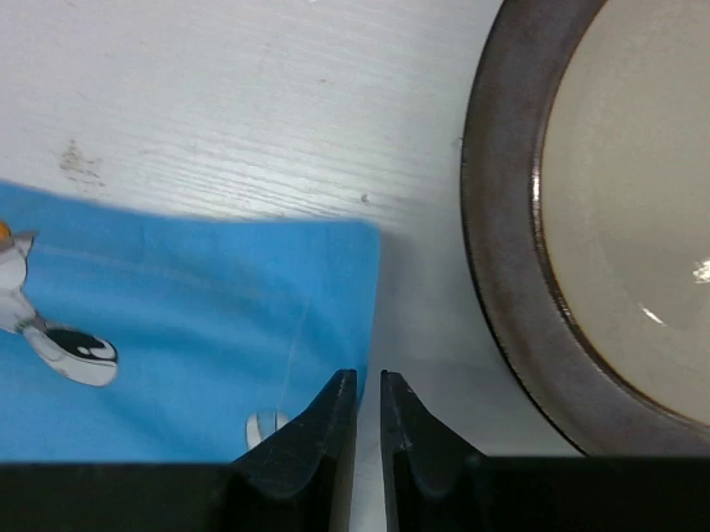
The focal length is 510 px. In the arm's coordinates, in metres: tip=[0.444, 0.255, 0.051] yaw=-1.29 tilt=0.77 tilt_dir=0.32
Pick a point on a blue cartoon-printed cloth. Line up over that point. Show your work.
Blue cartoon-printed cloth: at (125, 336)
Going straight down, the gripper lands at: (373, 358)
Offset right in the picture ≈ -0.093 m
Offset up in the picture ≈ 0.008 m
Picture right, in the arm's axes = (cos(yaw), sin(yaw)) = (cos(-1.29), sin(-1.29)) = (0.277, -0.961)
Picture up, in the arm's axes = (-sin(yaw), cos(yaw)) = (0.961, 0.277)
Move = offset right · picture right + offset up · picture up = -0.093 · (0.277, -0.961) + 0.008 · (0.961, 0.277) = (-0.018, 0.092) m
Target = tip + move = (0.444, 0.255) + (-0.018, 0.092) = (0.426, 0.347) m
Distance to move = √((-0.018)² + 0.092²) = 0.094 m
Already lined up (within 0.02 m)? 0.094 ≥ 0.02, so no
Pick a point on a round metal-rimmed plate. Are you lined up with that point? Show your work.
Round metal-rimmed plate: at (592, 405)
Going straight down, the gripper lands at: (373, 358)
Offset right in the picture ≈ 0.071 m
Offset up in the picture ≈ -0.013 m
Picture right, in the arm's axes = (cos(yaw), sin(yaw)) = (cos(-1.29), sin(-1.29)) = (0.277, -0.961)
Picture up, in the arm's axes = (-sin(yaw), cos(yaw)) = (0.961, 0.277)
Move = offset right · picture right + offset up · picture up = 0.071 · (0.277, -0.961) + (-0.013) · (0.961, 0.277) = (0.007, -0.072) m
Target = tip + move = (0.444, 0.255) + (0.007, -0.072) = (0.451, 0.183) m
Distance to move = √(0.007² + (-0.072)²) = 0.072 m
Lined up (within 0.02 m)? 0.072 ≥ 0.02, so no
